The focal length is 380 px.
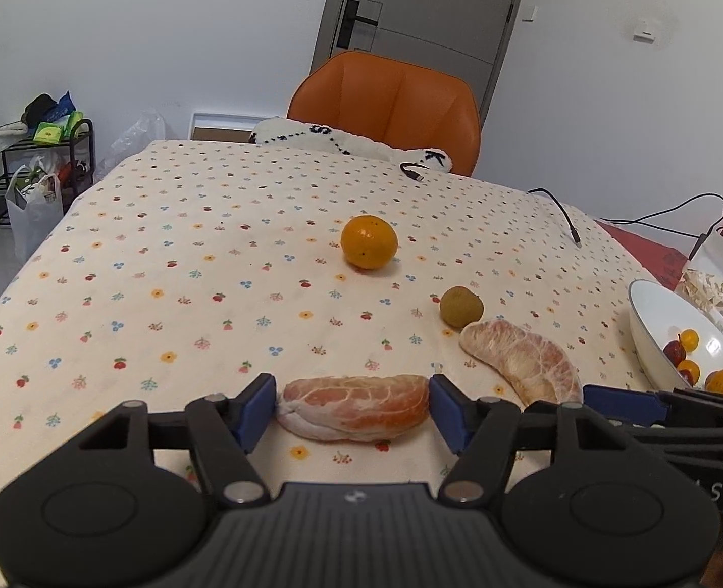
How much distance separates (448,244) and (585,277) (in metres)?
0.17

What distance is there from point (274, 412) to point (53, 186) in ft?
5.13

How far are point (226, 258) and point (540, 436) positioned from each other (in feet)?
0.69

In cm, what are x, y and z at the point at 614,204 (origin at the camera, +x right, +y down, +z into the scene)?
(80.7, -28.3, 97.3)

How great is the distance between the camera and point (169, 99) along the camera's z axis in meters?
1.33

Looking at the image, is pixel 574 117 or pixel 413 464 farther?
pixel 574 117

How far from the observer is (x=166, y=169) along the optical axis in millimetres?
339

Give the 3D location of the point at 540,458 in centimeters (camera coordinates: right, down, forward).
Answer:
(9.0, 8.3, 16.0)

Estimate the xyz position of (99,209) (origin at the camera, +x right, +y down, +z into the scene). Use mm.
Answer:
(-217, -70, 251)

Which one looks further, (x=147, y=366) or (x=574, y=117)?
(x=574, y=117)

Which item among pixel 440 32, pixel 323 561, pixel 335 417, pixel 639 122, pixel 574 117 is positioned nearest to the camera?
pixel 323 561

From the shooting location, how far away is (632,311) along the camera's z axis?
24.4cm

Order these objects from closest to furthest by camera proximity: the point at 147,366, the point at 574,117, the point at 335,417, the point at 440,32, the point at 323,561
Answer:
1. the point at 323,561
2. the point at 335,417
3. the point at 147,366
4. the point at 574,117
5. the point at 440,32

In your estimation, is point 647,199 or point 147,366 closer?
point 147,366

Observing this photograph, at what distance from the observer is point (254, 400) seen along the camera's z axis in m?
0.12

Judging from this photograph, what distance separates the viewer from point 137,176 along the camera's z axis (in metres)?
0.31

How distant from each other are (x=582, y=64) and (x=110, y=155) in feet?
6.12

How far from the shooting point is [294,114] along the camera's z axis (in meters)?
0.83

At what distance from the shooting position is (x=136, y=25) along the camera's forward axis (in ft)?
3.50

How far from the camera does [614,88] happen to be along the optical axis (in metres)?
0.91

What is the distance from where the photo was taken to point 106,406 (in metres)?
0.13

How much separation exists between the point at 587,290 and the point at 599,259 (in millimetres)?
127

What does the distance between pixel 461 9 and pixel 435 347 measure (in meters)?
1.77
